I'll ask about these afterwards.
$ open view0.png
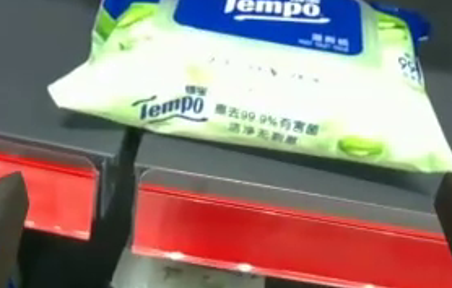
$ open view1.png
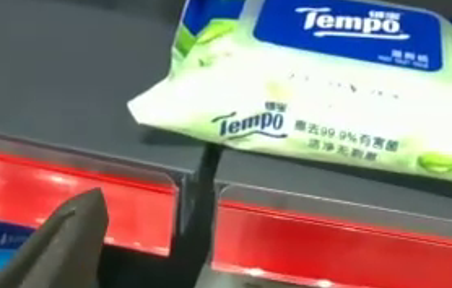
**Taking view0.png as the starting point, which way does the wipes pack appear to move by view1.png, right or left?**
right

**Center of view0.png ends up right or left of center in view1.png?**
right

